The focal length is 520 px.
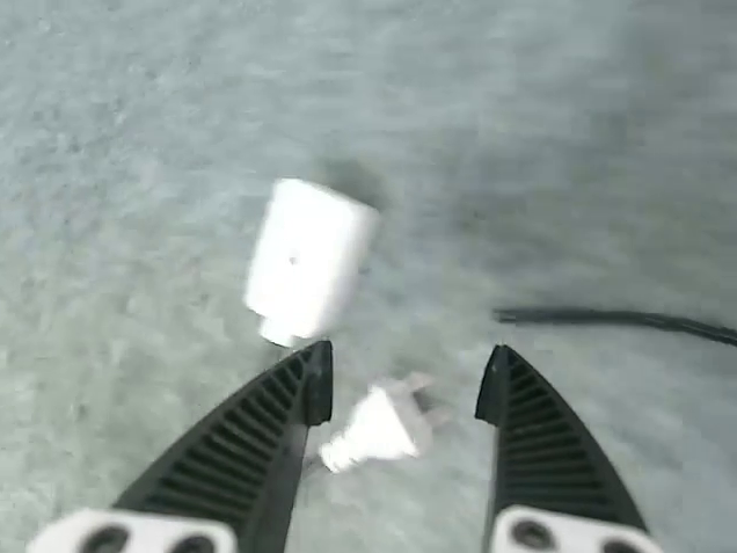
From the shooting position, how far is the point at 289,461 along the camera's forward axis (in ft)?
0.32

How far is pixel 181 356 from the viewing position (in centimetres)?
22.3

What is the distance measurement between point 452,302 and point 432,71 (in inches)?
3.38

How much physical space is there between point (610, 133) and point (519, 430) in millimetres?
115

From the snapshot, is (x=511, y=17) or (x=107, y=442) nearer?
(x=511, y=17)

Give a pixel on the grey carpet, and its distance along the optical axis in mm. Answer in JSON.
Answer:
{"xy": [137, 102], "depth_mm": 244}

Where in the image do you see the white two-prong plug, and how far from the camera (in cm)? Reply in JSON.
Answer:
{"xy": [373, 430], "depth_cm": 17.5}

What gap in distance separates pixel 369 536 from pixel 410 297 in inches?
3.37

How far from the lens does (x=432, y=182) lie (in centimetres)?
18.9

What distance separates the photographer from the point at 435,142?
0.19m

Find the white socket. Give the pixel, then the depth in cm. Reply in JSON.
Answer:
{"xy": [311, 259], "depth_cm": 17.5}

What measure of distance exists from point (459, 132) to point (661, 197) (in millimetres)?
69

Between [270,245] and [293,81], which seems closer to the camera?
[270,245]

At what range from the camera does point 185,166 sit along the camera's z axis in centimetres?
23.1

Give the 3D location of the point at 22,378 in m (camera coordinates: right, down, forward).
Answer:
(-0.166, 0.049, 0.255)

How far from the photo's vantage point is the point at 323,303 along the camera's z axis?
179mm

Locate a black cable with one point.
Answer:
(622, 321)

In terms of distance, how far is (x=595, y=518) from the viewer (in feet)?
0.26

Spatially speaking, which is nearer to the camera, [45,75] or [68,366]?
[68,366]

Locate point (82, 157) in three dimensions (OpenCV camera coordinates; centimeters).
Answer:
(-13.7, -5.7, 25.4)

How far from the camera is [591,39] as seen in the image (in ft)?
0.57
